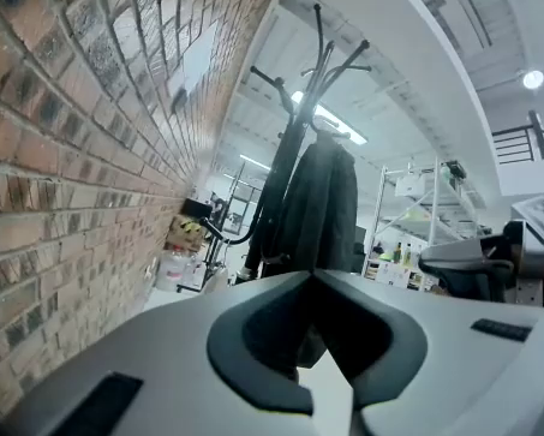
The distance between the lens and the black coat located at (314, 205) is 0.28 metres.
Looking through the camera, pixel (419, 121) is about 1.60 metres away.
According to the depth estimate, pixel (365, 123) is 2.14 metres from the camera.
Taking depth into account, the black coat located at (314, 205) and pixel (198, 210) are 2.53 metres apart.
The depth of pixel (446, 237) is 1.64 metres.
